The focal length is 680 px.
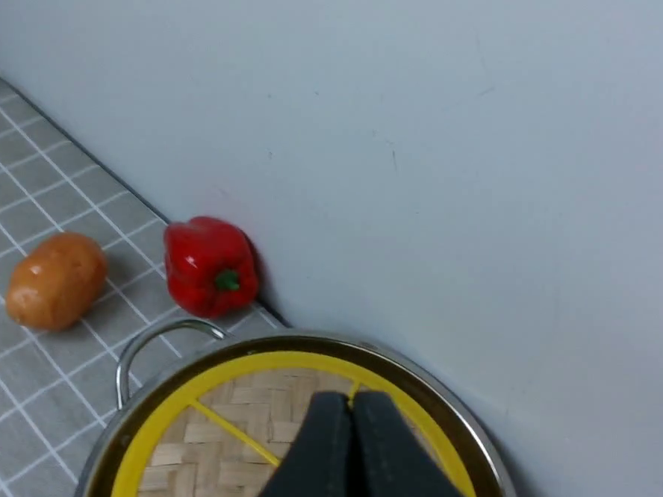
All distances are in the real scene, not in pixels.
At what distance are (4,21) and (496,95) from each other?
0.571 m

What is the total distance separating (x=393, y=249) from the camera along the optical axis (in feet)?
1.385

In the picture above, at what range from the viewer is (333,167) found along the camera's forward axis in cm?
42.2

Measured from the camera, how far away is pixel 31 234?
2.170ft

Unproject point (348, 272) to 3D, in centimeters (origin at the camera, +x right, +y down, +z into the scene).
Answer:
(1.2, 1.7, 47.5)

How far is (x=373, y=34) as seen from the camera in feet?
1.100

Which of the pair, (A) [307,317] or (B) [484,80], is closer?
(B) [484,80]

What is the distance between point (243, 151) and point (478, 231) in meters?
0.208

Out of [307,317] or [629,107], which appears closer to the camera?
[629,107]

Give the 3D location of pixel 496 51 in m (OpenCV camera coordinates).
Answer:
(0.069, -0.082, 0.286)

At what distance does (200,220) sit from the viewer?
0.590 meters

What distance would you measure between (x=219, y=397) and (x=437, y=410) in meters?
0.146

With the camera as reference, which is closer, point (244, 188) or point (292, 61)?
point (292, 61)

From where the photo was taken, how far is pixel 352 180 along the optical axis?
1.359ft

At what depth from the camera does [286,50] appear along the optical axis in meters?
0.394

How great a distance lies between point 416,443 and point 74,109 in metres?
0.664

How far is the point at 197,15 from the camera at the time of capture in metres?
0.441

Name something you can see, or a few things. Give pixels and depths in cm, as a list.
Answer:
- lid (209, 449): 40.8 cm
